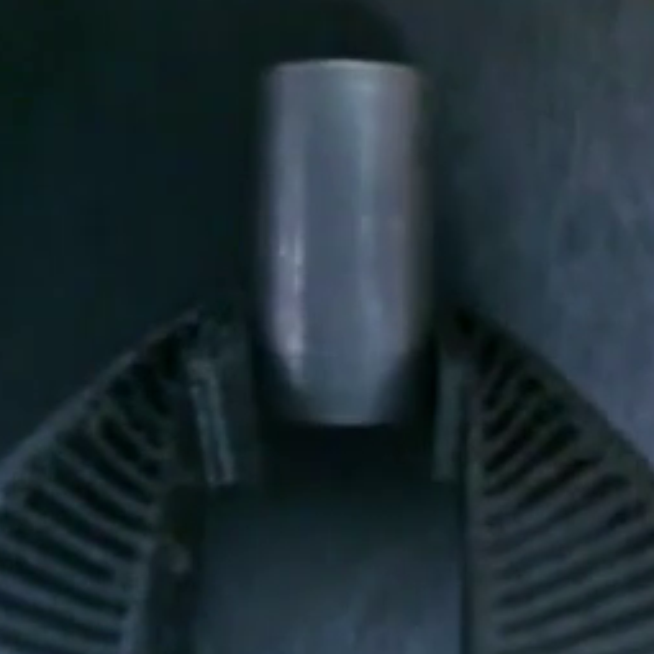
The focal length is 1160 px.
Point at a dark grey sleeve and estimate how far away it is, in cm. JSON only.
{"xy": [342, 232], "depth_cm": 12.1}
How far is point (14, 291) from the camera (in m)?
0.148
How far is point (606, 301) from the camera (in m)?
0.139
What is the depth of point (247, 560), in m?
0.139
